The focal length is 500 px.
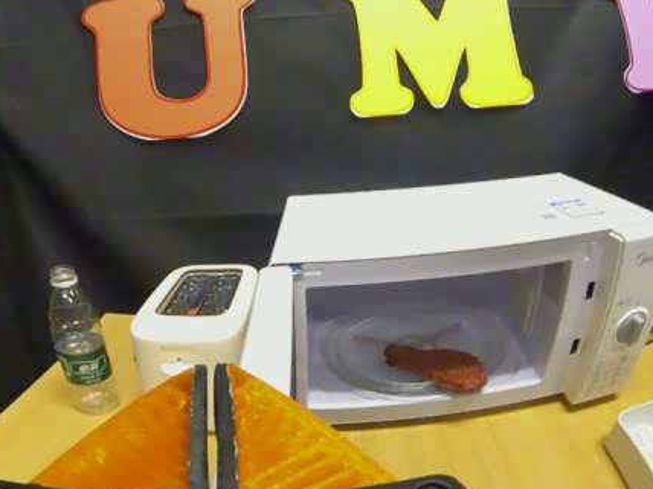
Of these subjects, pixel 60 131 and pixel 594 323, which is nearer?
pixel 594 323

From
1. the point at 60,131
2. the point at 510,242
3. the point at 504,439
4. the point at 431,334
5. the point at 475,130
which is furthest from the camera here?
the point at 475,130

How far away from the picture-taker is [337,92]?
77.2 centimetres

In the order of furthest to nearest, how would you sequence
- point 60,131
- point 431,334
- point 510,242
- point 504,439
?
point 60,131, point 431,334, point 504,439, point 510,242

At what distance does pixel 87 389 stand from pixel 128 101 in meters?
0.525

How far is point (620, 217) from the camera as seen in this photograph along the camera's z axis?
1.422 ft

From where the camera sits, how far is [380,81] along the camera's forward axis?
30.49 inches

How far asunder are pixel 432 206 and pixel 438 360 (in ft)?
0.638

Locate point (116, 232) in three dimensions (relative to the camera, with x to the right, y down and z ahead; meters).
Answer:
(-0.355, -0.015, 0.779)

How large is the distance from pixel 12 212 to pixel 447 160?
2.574 ft

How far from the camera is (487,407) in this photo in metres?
0.501

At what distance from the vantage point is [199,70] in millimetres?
728

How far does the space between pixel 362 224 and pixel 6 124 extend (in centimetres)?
62.3

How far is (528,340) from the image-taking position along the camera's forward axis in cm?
53.3

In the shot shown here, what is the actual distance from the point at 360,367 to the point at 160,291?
9.85 inches

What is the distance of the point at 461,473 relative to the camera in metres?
0.426

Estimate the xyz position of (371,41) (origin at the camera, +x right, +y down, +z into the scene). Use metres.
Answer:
(0.088, -0.378, 0.752)

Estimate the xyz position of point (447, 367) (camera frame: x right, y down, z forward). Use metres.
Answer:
(0.135, 0.155, 0.510)

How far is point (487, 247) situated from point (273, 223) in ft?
1.543

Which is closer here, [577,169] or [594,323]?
[594,323]

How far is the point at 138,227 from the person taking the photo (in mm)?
784

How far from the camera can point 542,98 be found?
79.9cm

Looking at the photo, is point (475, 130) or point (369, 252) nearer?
point (369, 252)
